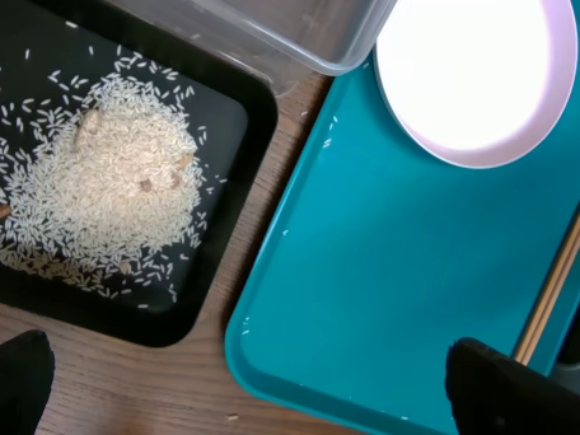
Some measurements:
- pre-approach gripper alignment for the white bowl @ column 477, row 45: Right by 18.9 cm / up by 4.3 cm.
- the white bowl along-axis offset from the fingertips: 29.8 cm.
